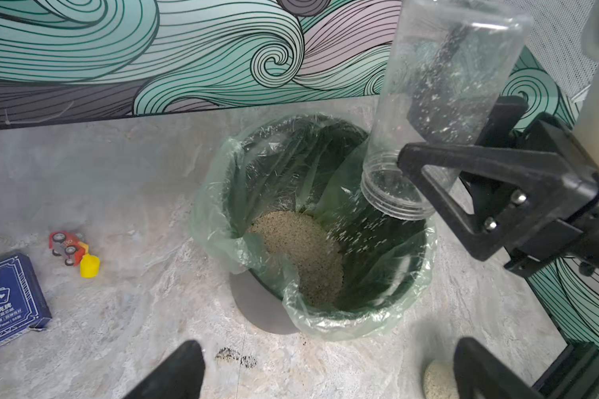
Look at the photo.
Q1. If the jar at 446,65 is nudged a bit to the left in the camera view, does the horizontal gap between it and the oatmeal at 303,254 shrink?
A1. yes

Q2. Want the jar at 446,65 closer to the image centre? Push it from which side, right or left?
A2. right

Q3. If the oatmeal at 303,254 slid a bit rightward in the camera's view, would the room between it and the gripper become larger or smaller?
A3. smaller

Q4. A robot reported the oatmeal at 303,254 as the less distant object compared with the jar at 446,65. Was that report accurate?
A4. no

